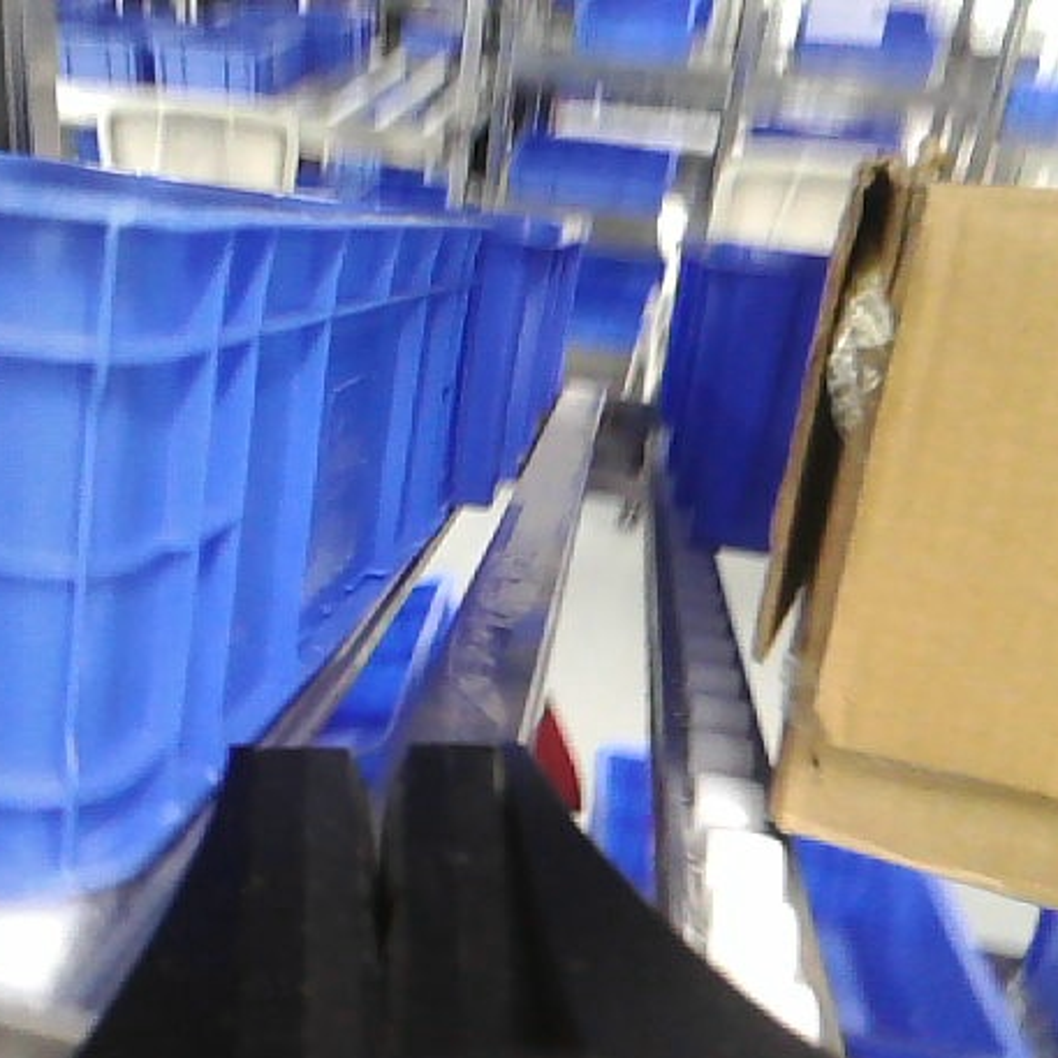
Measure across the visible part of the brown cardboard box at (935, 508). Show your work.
True span ≈ 20.5 cm
Endpoints: (935, 184), (935, 873)
Span in the image = 873 - 184 = 689 px
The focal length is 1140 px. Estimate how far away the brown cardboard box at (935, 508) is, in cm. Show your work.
Depth = focal length · true span / span in the image = 1140 · 20.5 / 689 = 33.9 cm
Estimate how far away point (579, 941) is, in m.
0.081
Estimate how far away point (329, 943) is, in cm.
8.3
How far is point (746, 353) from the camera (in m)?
0.619
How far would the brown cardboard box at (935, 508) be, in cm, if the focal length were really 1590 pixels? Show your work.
Depth = focal length · true span / span in the image = 1590 · 20.5 / 689 = 47.3 cm
